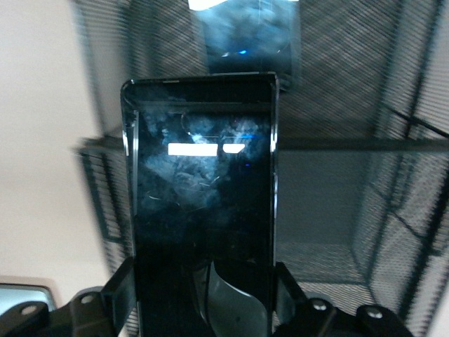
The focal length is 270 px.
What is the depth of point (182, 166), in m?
0.124
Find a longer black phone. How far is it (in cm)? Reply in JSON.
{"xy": [200, 135], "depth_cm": 12.0}
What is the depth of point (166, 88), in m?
0.118
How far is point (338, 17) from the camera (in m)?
0.258
